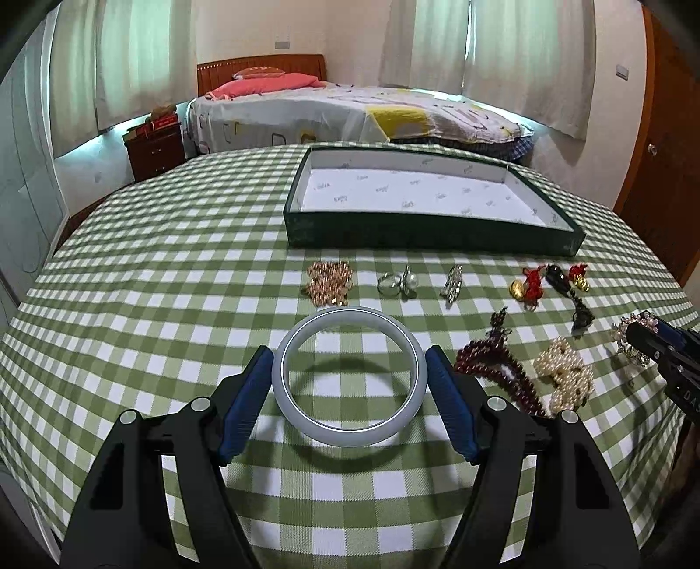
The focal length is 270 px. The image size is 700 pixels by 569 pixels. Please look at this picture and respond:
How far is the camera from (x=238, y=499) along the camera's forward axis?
8.8cm

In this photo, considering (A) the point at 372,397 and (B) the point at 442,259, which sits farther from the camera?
(B) the point at 442,259

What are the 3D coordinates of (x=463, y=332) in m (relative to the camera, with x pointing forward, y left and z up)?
(0.170, -0.077, -0.034)

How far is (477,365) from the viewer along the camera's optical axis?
14.7 cm

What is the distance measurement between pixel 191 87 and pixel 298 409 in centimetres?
251.9

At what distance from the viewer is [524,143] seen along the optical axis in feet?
3.93

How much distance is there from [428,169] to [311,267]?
0.922ft

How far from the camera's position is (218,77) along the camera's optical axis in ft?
5.34

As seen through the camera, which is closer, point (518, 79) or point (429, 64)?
point (518, 79)

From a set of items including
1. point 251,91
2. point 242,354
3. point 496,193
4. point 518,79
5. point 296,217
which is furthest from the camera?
point 251,91

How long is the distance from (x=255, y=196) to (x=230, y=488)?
30.6cm

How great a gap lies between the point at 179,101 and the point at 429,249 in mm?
2422

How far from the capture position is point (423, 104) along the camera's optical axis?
899 millimetres

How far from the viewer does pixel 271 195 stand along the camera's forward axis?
31.1 centimetres

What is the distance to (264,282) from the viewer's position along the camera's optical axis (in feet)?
0.66

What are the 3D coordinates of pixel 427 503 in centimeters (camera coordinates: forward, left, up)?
(9.1, -3.6, -10.4)

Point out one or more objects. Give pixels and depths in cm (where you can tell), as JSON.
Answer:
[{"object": "crystal clip", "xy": [453, 285], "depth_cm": 19.7}, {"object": "pale grey bangle", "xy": [315, 427]}, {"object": "pearl ring", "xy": [398, 282]}, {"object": "dark green tray", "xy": [302, 228], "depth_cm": 21.6}]

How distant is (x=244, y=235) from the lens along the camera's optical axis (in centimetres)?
24.6
